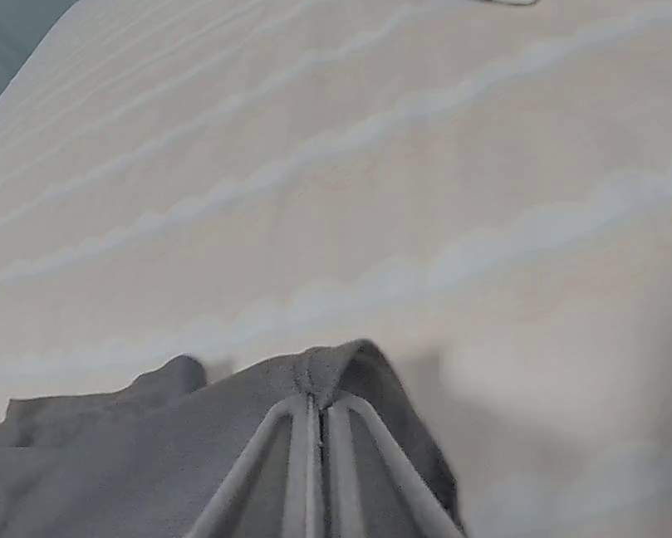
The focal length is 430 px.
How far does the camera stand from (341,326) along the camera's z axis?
151 millimetres

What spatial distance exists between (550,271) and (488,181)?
0.041m

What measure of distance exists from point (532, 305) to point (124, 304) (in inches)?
7.30

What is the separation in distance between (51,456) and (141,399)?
0.059 metres

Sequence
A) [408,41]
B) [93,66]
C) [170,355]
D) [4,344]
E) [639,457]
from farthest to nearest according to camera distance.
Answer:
[93,66]
[4,344]
[408,41]
[170,355]
[639,457]

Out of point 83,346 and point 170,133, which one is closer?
point 83,346

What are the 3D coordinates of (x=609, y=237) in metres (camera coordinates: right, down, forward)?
(0.085, -0.007, 0.122)

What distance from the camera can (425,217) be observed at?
0.155 meters

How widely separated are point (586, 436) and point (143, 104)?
0.360 metres

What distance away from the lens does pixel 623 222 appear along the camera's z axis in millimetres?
121

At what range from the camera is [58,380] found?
20.4 cm

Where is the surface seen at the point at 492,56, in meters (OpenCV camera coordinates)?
(0.073, -0.093, 0.173)

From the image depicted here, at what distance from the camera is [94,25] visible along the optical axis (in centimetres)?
64.9

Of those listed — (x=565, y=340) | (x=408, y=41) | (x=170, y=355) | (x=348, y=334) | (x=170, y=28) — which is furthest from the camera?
(x=170, y=28)

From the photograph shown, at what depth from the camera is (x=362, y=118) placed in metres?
0.192

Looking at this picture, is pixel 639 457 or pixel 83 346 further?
pixel 83 346

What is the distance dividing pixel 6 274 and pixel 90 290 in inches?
5.51

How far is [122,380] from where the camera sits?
184mm

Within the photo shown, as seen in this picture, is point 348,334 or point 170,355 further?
point 170,355

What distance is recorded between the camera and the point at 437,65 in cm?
18.6

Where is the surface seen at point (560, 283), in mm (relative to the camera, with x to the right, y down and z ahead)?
(68, 6, 124)

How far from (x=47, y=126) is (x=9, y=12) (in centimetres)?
158.7

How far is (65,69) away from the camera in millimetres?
563
